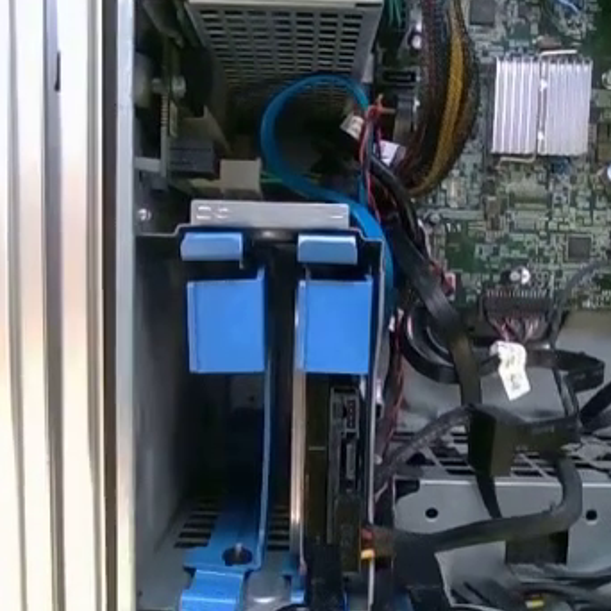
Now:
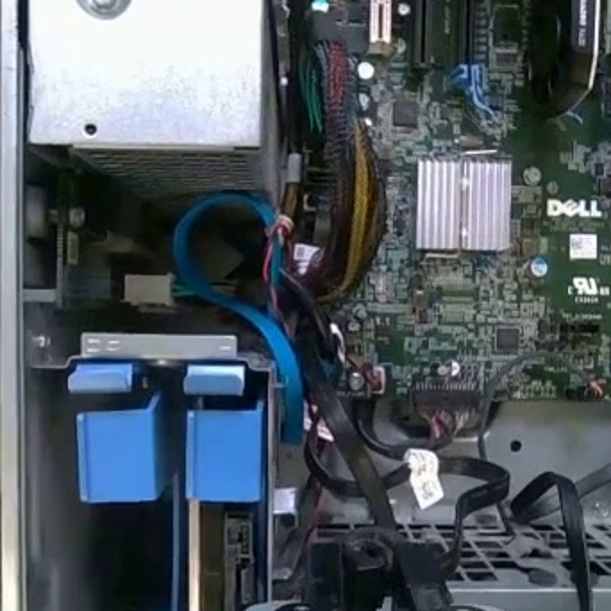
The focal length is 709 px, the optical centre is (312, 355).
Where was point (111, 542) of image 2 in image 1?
[189, 438]
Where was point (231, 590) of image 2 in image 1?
[335, 466]
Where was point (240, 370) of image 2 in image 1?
[352, 240]
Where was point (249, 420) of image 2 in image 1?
[361, 291]
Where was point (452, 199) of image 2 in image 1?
[530, 101]
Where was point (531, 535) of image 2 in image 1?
[598, 443]
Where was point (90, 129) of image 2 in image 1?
out of view
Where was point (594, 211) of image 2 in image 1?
out of view
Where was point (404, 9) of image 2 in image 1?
out of view
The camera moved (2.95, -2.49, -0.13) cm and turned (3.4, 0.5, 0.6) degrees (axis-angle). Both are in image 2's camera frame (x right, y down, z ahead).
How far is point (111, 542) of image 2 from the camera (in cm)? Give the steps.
In image 1: (189, 438)
Lens distortion: small
Without the rotation = (189, 438) rotated by (-3.4, -0.5, -0.6) degrees = (183, 482)
Shift in x = 183 - 111 = 72 px
Pixels from centre = 183 - 312 = -129 px
Depth = (focal length * move right - pixels from centre * move ahead) / shift = (709 * 2.95 - (-129) * (-0.13)) / 72 = (2091.55 - 16.77) / 72 = 2074.78 / 72 = 28.8 cm
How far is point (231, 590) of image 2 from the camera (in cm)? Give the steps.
In image 1: (335, 466)
Lens distortion: small
Without the rotation = (335, 466) rotated by (-3.4, -0.5, -0.6) degrees = (330, 509)
Shift in x = 330 - 231 = 99 px
Pixels from centre = 330 - 312 = 18 px
Depth = (focal length * move right - pixels from centre * move ahead) / shift = (709 * 2.95 - 18 * (-0.13)) / 99 = (2091.55 - (-2.34)) / 99 = 2093.89 / 99 = 21.2 cm
